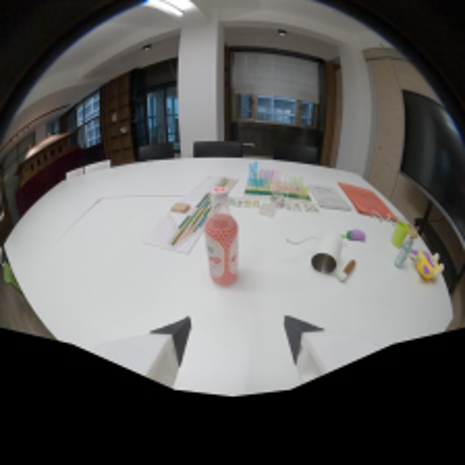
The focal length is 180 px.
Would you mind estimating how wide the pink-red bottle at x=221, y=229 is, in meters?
0.057 meters

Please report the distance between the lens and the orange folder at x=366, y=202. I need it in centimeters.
76.4 centimeters

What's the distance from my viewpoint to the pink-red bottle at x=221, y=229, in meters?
0.318 meters

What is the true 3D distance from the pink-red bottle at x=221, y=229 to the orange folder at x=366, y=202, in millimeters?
875 millimeters

